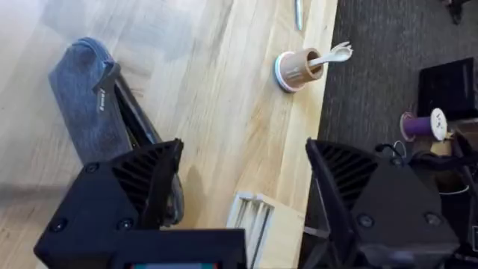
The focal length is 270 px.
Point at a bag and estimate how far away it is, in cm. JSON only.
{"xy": [89, 104], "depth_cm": 27.5}
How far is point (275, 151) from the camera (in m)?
0.51
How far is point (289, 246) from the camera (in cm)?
43.1
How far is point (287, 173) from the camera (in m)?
0.52
